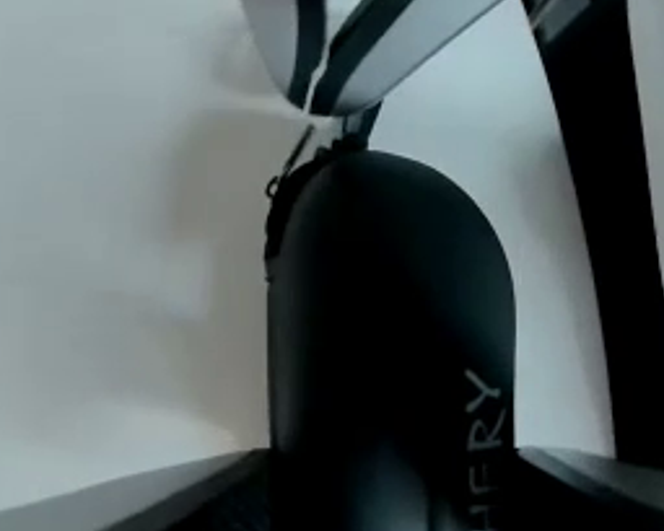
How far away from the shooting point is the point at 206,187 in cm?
13.2

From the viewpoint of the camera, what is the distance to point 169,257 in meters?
0.125

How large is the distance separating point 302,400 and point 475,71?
0.520 ft

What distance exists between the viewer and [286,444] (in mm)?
101

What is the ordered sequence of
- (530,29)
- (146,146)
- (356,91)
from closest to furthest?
(356,91) < (146,146) < (530,29)

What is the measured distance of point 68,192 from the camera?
12.3 centimetres

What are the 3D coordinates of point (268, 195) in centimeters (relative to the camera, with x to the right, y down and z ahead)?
(-2.2, -2.4, 13.4)

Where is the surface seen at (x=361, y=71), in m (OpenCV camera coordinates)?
(0.007, -0.054, 0.102)

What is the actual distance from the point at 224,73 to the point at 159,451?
134 millimetres

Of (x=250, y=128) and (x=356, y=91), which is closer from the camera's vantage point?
(x=356, y=91)

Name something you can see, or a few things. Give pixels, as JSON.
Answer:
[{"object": "glasses case", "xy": [387, 361]}]

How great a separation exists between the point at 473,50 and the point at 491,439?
0.168 metres

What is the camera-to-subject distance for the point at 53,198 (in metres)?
0.121

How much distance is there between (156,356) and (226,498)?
0.052m

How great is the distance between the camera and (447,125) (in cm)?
15.3

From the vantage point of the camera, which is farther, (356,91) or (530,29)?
(530,29)

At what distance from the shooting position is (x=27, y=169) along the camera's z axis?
121 millimetres

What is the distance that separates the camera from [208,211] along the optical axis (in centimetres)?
13.0
